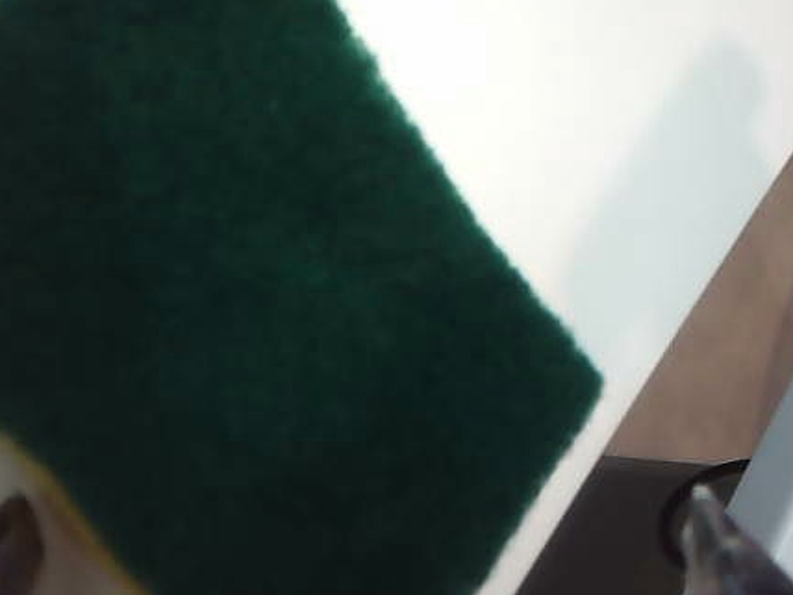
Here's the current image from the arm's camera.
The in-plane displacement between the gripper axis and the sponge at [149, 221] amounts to 2.5 centimeters left and 2.9 centimeters up.
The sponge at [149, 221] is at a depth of 9.7 centimeters.
